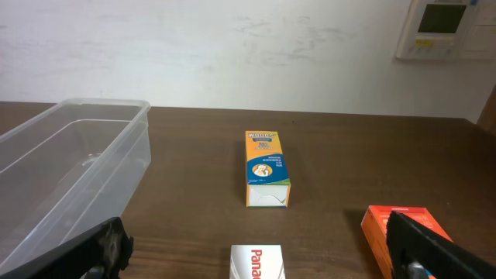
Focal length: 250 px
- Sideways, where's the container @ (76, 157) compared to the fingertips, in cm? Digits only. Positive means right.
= -27.5
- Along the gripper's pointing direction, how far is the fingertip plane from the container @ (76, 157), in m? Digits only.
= 0.279
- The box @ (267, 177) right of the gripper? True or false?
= True
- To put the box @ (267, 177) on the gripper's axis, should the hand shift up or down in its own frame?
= down
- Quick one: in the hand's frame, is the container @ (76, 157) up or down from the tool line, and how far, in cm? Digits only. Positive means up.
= -12.4
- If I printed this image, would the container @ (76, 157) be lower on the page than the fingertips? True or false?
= False
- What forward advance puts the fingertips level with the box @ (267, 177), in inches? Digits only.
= 8.3
